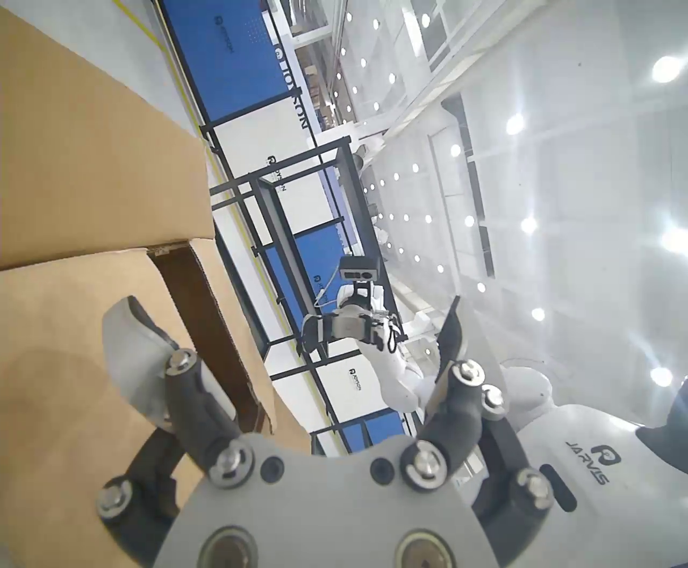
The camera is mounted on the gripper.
Of point (491, 160) and point (499, 471), which is a longer way from the camera?

Point (491, 160)

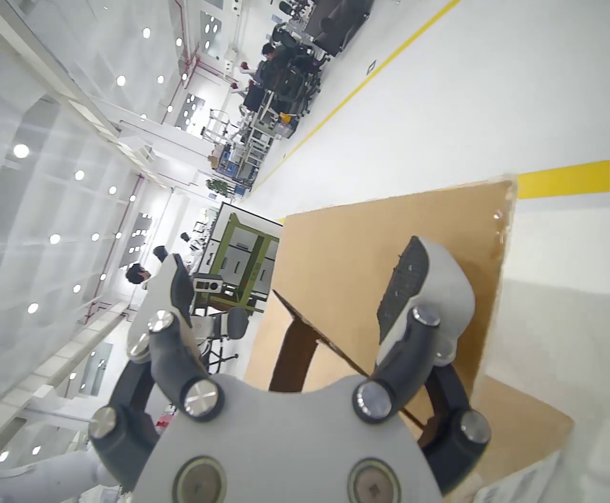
Of point (169, 87) and point (420, 312), which is a longer way from the camera?

Point (169, 87)

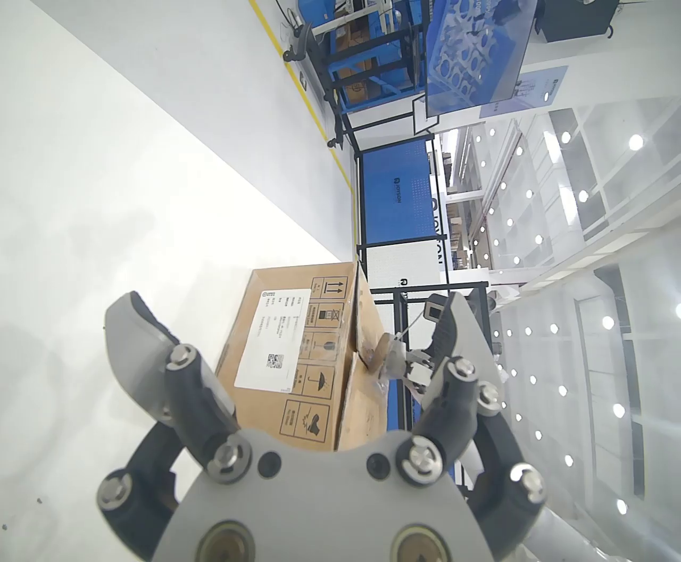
Of point (580, 355) and point (89, 541), which is a longer way from the camera?

Point (580, 355)

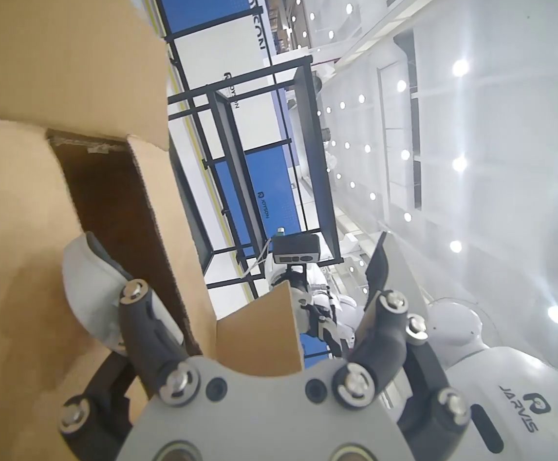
Of point (451, 12) and point (253, 40), which is a longer way from the camera?

Point (451, 12)

